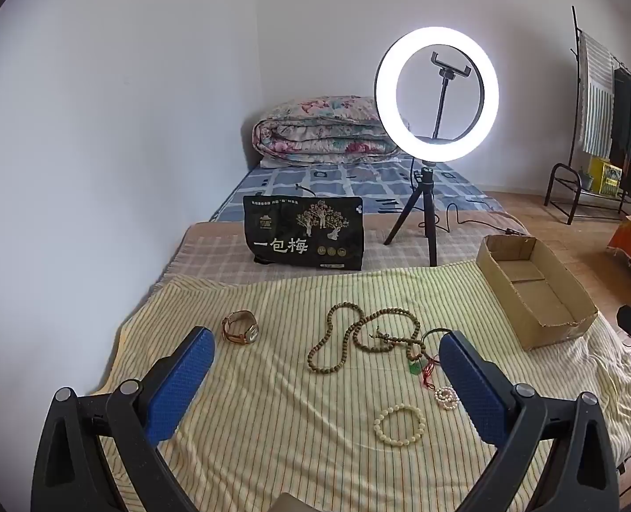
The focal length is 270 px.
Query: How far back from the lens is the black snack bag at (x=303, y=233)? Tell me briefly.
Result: In this image, the depth of the black snack bag at (x=303, y=233) is roughly 51.9 centimeters.
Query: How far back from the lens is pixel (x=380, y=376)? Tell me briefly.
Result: In this image, the depth of pixel (x=380, y=376) is roughly 32.7 centimeters.
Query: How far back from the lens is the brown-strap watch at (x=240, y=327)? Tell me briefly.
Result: In this image, the depth of the brown-strap watch at (x=240, y=327) is roughly 41.2 centimeters.
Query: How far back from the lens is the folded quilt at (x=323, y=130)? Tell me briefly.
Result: In this image, the depth of the folded quilt at (x=323, y=130) is roughly 115.6 centimeters.
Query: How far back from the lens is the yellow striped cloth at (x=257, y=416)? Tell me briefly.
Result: In this image, the depth of the yellow striped cloth at (x=257, y=416) is roughly 28.9 centimeters.
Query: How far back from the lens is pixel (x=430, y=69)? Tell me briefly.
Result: In this image, the depth of pixel (x=430, y=69) is roughly 132.1 centimeters.
